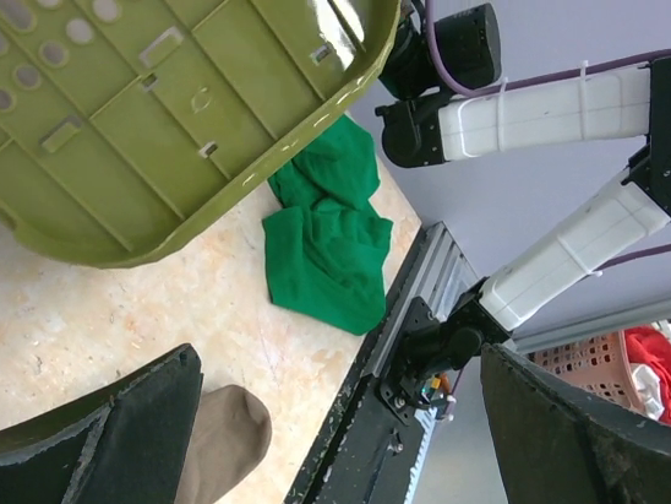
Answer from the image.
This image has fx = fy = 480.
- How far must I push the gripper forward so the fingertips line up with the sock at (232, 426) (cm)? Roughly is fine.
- I'd say 9 centimetres.
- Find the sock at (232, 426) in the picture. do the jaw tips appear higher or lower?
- The jaw tips are higher in the picture.
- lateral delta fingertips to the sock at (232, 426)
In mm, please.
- 92 millimetres left to line up with the sock at (232, 426).
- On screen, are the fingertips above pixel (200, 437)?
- Yep.
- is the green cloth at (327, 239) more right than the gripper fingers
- nope
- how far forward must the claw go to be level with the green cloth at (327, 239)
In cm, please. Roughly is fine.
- 33 centimetres more.
